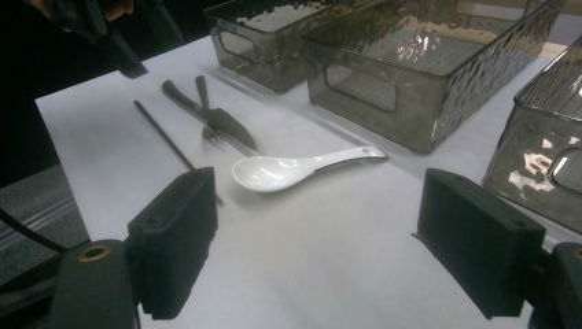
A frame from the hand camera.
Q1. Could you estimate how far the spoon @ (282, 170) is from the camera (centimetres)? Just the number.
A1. 26.8

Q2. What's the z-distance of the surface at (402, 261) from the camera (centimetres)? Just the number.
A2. 19.6

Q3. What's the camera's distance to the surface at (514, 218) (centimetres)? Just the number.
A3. 6.9

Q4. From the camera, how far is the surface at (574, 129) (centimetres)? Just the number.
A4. 16.3

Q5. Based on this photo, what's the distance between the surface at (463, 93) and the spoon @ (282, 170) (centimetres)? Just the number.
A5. 16.6

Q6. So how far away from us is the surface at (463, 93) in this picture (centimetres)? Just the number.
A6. 24.7

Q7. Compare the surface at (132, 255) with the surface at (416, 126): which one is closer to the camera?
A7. surface at (132, 255)

